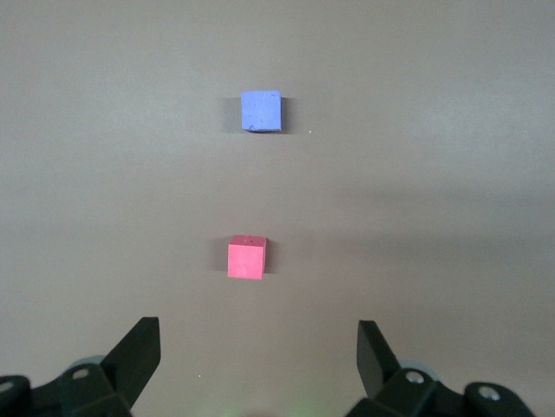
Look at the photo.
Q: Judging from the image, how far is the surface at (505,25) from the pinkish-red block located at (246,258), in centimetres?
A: 57.1 cm
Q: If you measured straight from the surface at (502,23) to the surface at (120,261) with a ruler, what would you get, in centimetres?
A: 78.6 cm
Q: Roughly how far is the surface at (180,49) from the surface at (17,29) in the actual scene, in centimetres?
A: 28.1 cm
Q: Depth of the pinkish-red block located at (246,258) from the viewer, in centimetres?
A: 57.4 cm
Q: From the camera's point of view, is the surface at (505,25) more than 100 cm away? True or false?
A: false
